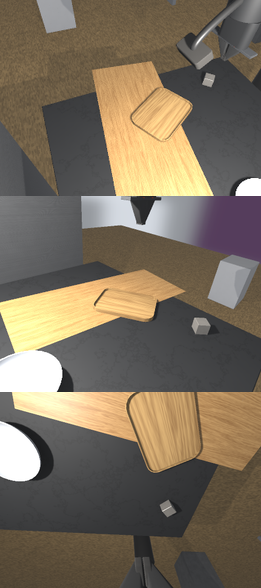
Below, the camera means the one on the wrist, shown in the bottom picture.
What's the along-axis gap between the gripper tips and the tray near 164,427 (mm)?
268mm
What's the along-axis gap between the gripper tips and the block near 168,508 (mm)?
243mm
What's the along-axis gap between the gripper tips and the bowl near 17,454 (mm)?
266mm
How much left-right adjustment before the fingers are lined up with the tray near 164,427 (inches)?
right by 3.1in
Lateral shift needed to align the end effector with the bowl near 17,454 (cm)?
left by 28.6cm
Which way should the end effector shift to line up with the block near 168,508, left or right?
right
